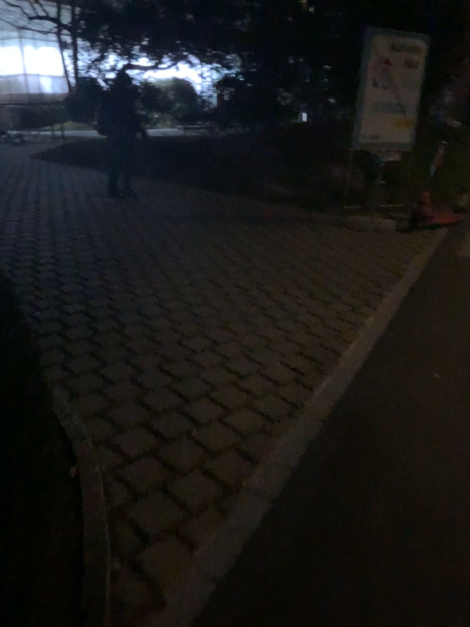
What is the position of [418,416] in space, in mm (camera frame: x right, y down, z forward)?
(920, 546, 2602)

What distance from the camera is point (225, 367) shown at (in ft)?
9.95

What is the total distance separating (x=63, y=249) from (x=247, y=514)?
146 inches

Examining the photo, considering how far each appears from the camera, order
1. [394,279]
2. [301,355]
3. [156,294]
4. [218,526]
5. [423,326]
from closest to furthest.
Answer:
[218,526] < [301,355] < [423,326] < [156,294] < [394,279]

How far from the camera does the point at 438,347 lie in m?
3.36

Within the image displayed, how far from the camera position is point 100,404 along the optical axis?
258cm

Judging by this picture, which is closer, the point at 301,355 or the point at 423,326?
the point at 301,355

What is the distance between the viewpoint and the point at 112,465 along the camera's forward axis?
2.14 meters

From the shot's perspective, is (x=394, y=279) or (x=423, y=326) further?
(x=394, y=279)

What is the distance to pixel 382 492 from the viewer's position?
2.08 metres

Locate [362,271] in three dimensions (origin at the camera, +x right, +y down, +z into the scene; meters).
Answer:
(1.21, -0.33, 4.91)

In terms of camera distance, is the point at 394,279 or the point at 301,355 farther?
the point at 394,279

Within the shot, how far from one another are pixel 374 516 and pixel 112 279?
302 centimetres

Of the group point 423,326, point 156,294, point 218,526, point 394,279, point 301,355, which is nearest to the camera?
point 218,526

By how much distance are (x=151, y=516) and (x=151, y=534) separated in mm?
81

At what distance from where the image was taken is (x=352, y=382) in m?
2.95

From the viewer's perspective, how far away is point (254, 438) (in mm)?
2410

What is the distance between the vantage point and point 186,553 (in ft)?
5.82

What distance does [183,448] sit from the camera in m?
2.31

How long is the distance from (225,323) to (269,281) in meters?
0.98

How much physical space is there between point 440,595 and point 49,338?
2501 millimetres

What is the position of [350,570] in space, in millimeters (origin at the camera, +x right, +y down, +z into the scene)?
(382, 868, 1718)

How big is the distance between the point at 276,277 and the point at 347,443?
7.82 feet
